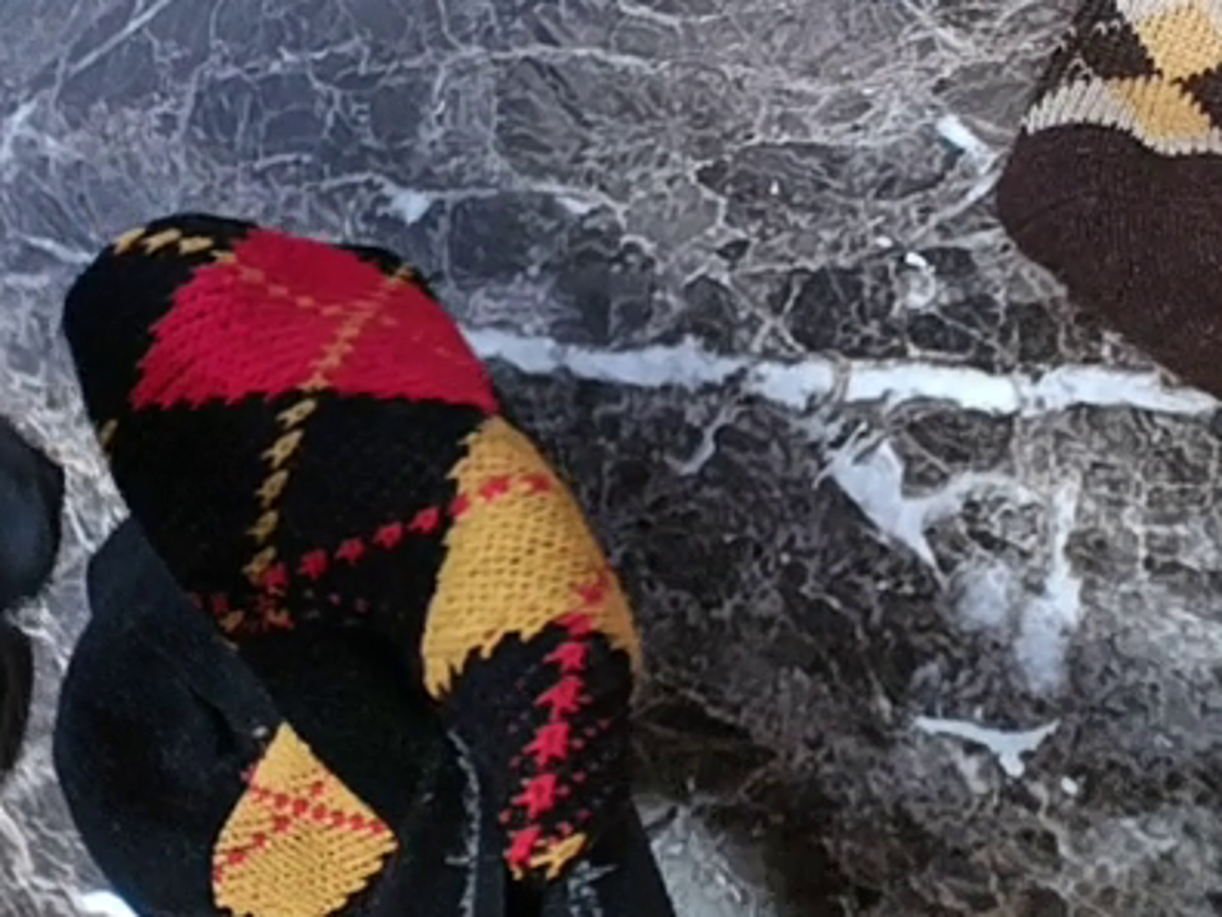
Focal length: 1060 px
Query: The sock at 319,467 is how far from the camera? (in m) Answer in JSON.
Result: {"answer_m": 0.094}
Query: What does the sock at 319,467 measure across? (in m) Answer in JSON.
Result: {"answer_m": 0.034}
